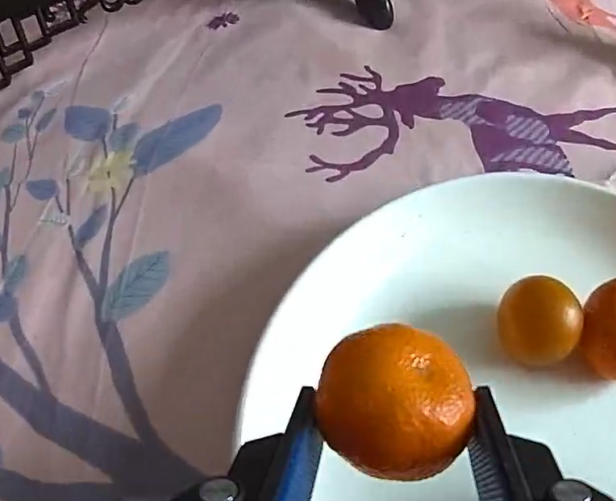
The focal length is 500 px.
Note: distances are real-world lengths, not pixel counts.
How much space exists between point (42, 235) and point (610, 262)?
304 millimetres

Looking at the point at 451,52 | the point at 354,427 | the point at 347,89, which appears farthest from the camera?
the point at 451,52

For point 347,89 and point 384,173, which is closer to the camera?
point 384,173

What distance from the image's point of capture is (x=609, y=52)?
1.101 ft

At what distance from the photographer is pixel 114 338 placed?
21.8 cm

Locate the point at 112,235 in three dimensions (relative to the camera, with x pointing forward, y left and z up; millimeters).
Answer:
(250, 105, 9)

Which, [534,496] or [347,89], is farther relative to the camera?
[347,89]

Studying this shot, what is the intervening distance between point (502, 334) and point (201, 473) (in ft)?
0.439

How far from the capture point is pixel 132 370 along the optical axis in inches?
8.22

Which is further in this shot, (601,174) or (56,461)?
(601,174)

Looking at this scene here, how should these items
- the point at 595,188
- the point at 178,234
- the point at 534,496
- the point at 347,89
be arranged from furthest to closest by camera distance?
the point at 347,89 → the point at 178,234 → the point at 595,188 → the point at 534,496

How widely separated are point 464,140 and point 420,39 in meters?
0.118

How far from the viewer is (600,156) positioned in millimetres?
261

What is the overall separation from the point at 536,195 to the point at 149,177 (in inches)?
8.05

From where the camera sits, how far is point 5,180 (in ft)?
0.937

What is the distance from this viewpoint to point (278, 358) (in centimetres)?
17.6

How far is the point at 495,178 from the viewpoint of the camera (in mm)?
215

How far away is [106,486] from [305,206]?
0.162 metres

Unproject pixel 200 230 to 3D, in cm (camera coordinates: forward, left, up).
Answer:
(24.6, 5.4, 1.0)

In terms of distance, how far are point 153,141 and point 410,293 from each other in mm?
179

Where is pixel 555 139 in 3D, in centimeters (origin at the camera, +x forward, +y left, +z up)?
(27.2, -15.0, 7.1)

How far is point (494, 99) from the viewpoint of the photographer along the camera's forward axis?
29.5 centimetres

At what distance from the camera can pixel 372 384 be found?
9.9 cm
